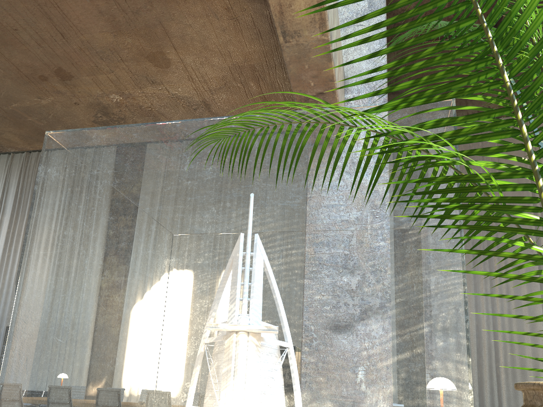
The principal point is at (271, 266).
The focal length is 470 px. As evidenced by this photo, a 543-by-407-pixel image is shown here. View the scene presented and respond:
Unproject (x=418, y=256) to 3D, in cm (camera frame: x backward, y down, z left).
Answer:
(-5899, -123, -1863)

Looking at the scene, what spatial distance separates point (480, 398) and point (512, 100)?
1218cm

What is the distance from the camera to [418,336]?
59.6m

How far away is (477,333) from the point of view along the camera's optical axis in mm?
11450

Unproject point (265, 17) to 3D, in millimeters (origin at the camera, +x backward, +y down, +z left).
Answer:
(-3570, -1906, 47)

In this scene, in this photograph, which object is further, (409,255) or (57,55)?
(409,255)

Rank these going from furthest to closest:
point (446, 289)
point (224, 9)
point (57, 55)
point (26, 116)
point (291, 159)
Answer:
point (446, 289) > point (26, 116) > point (57, 55) > point (224, 9) > point (291, 159)

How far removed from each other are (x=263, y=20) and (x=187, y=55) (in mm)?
792

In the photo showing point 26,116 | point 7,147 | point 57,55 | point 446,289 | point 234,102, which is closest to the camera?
point 57,55

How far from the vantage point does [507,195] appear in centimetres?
1217

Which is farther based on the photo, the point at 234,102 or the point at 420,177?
the point at 234,102

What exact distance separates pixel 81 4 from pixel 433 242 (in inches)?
1872

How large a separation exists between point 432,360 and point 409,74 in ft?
125

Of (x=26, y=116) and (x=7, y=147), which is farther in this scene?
(x=7, y=147)

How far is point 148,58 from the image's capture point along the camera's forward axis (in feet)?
13.4

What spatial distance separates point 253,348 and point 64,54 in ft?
111

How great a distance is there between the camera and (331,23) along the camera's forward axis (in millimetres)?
3092

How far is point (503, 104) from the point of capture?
1.36ft

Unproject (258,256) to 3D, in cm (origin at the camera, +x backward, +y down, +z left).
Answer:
(-3685, -81, 103)

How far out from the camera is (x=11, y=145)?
225 inches

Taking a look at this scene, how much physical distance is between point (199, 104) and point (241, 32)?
1.12 metres

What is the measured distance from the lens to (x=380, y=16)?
453cm

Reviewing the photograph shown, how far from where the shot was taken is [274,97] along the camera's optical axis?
4.52 m
